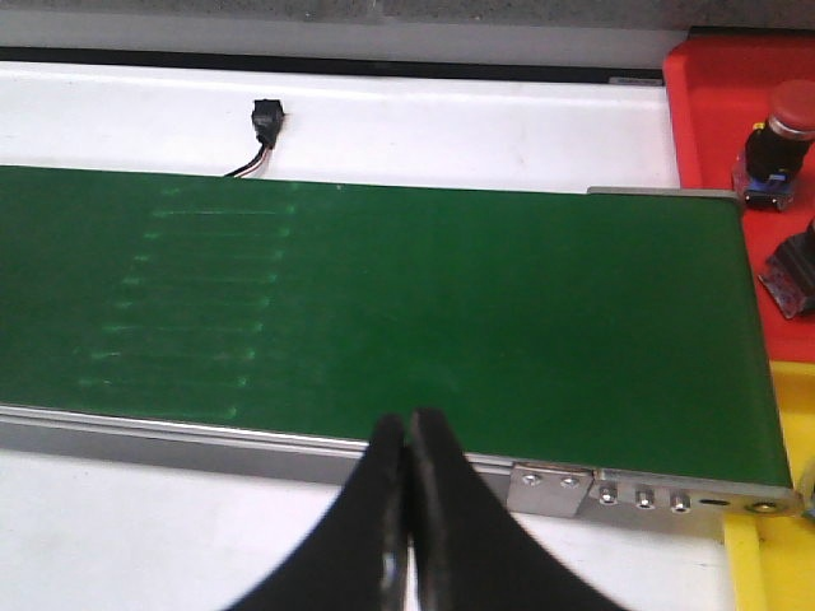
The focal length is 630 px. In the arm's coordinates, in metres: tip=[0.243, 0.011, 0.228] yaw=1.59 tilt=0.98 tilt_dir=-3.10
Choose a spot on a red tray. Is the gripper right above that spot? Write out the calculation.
Red tray: pixel (720, 77)
Going straight down, the gripper lands at: (434, 607)
Error right in the image ≈ 0.219 m
Error up in the image ≈ 0.348 m
Image right, in the arm's axes = (cos(yaw), sin(yaw)) = (cos(1.59), sin(1.59)) = (-0.019, 1.000)
Image up, in the arm's axes = (-sin(yaw), cos(yaw)) = (-1.000, -0.019)
Move = error right · image right + error up · image up = 0.219 · (-0.019, 1.000) + 0.348 · (-1.000, -0.019) = (-0.352, 0.212) m
Target = tip + move = (0.243, 0.011) + (-0.352, 0.212) = (-0.109, 0.223) m
Length of the move = √((-0.352)² + 0.212²) = 0.411 m
Lined up (within 0.02 m)? 0.411 ≥ 0.02, so no
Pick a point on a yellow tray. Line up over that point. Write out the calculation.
Yellow tray: pixel (771, 550)
Going straight down, the gripper lands at: (434, 607)
Error right in the image ≈ 0.159 m
Error up in the image ≈ 0.031 m
Image right, in the arm's axes = (cos(yaw), sin(yaw)) = (cos(1.59), sin(1.59)) = (-0.019, 1.000)
Image up, in the arm's axes = (-sin(yaw), cos(yaw)) = (-1.000, -0.019)
Move = error right · image right + error up · image up = 0.159 · (-0.019, 1.000) + 0.031 · (-1.000, -0.019) = (-0.034, 0.158) m
Target = tip + move = (0.243, 0.011) + (-0.034, 0.158) = (0.209, 0.169) m
Length of the move = √((-0.034)² + 0.158²) = 0.162 m
Lined up before the move (within 0.02 m)? 0.162 ≥ 0.02, so no
